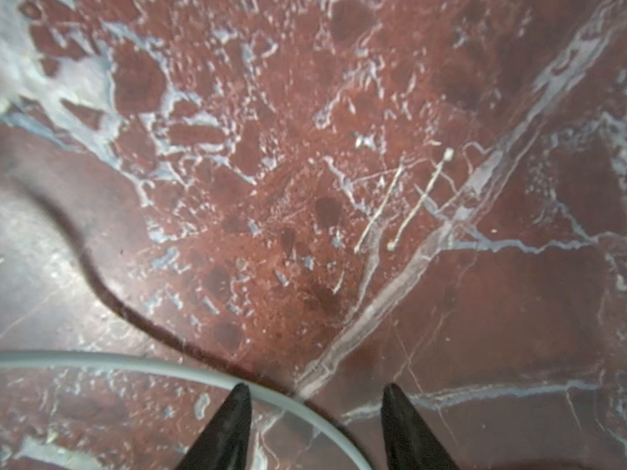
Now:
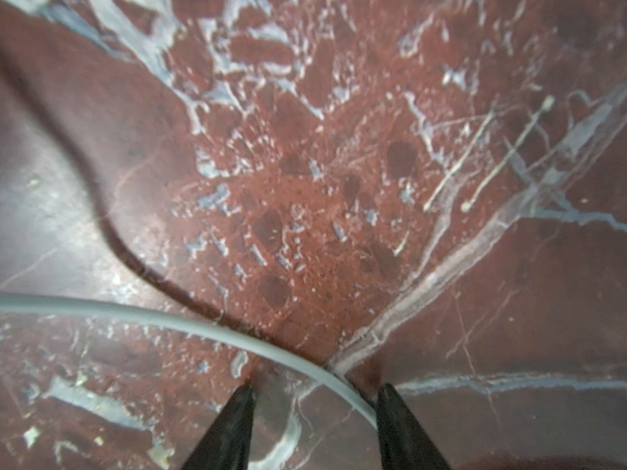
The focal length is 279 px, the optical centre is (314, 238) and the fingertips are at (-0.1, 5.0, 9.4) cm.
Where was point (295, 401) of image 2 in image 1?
[259, 435]
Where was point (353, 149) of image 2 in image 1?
[285, 207]
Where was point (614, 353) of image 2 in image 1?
[545, 360]
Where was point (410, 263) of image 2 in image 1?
[348, 298]
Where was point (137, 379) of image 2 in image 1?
[106, 430]
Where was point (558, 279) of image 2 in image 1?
[483, 300]
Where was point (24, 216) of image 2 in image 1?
out of view
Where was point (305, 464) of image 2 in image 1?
out of view
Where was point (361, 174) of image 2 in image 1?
[294, 226]
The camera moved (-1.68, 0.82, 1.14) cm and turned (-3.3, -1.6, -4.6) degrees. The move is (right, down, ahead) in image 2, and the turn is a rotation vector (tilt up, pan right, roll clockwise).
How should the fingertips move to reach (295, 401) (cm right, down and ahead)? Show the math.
Same point in image 1: (259, 435)
Lens distortion: small
Without the rotation = (259, 435) rotated by (3.3, 1.6, 4.6) degrees = (255, 406)
Shift in x = 255 - 295 = -40 px
Pixels from centre = 255 - 314 = -59 px
Depth = (focal length · move right - pixels from centre · move ahead) / shift = (279 · (-1.68) - (-59) · 1.14) / (-40) = (-468.72 - (-67.26)) / (-40) = -401.46 / (-40) = 10.0 cm
Right of the camera ≈ -0.7 cm
Down from the camera ≈ 5.4 cm
From the fingertips = (right, down, depth) - fingertips = (-0.7, 5.4, 10.0) - (-0.1, 5.0, 9.4) = (-0.6, 0.4, 0.6) cm
Is that point where the fingertips would close? yes
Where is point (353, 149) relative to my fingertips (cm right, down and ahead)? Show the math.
Same point in image 1: (285, 207)
Lens distortion: small
Without the rotation = (285, 207) rotated by (3.3, 1.6, 4.6) degrees = (296, 189)
Shift in x = 296 - 353 = -57 px
Pixels from centre = 296 - 314 = -18 px
Depth = (focal length · move right - pixels from centre · move ahead) / shift = (279 · (-1.68) - (-18) · 1.14) / (-57) = (-468.72 - (-20.52)) / (-57) = -448.2 / (-57) = 7.9 cm
Right of the camera = (x - centre x) · depth / focal length = (353 - 314) · 7.9 / 279 = 1.1 cm
Down from the camera = (y - centre y) · depth / focal length = (149 - 238) · 7.9 / 279 = -2.5 cm
From the fingertips = (right, down, depth) - fingertips = (1.1, -2.5, 7.9) - (-0.1, 5.0, 9.4) = (1.2, -7.5, -1.5) cm
Is that point where the fingertips would close? no
